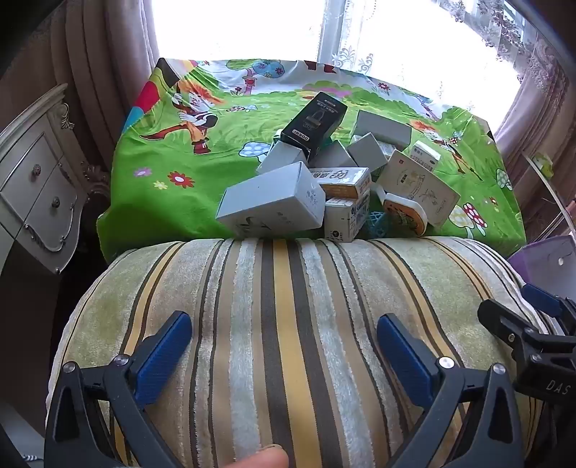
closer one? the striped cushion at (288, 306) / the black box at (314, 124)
the striped cushion
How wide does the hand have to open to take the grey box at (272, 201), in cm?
approximately 5.3 centimetres
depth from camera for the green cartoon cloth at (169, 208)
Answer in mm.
approximately 210 millimetres
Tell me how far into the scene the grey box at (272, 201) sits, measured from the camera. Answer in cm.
approximately 15.2 centimetres
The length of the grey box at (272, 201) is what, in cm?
approximately 9.2 centimetres
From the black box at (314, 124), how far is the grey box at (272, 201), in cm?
approximately 12.4 centimetres
